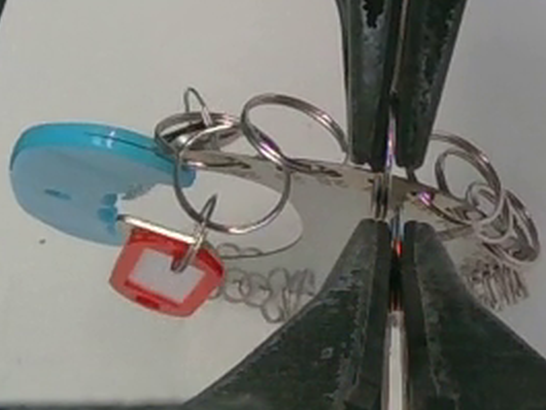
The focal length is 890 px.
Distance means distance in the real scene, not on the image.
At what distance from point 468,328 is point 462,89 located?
0.961ft

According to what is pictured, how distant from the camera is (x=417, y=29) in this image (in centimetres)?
14.1

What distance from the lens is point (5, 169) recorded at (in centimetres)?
33.1

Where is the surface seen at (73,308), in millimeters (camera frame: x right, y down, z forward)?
(-68, 35, 327)

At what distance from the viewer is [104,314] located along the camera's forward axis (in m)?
0.328

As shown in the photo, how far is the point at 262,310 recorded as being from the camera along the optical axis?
338 millimetres

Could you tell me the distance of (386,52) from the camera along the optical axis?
0.145 meters

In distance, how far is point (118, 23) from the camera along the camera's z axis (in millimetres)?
349

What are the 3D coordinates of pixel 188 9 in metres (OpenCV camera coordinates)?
(-0.033, -0.078, 0.356)

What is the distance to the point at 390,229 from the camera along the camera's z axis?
13.9cm

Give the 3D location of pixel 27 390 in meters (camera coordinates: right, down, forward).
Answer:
(-0.081, 0.062, 0.319)

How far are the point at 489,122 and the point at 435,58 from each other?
241 mm

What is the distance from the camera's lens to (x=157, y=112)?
346 mm

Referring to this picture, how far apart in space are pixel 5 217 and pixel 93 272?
0.118 feet

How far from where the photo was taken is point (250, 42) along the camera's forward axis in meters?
0.360
